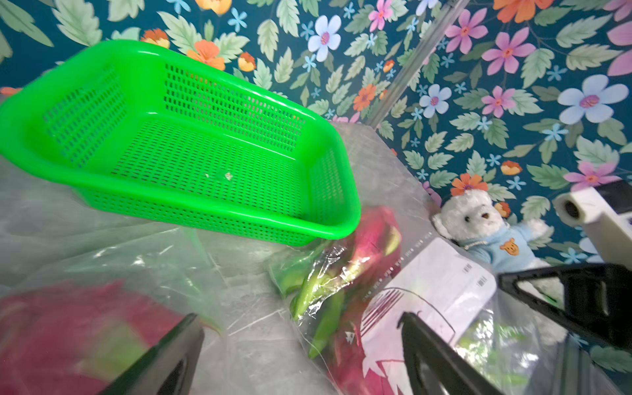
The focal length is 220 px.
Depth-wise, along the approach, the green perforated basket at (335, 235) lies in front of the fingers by 6.2 inches.
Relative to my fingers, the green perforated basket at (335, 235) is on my right.
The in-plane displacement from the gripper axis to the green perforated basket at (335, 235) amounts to 1.4 inches to the right and 2.8 inches down.
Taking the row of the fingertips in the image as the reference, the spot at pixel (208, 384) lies below it.
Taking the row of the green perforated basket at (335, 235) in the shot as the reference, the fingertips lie below it.
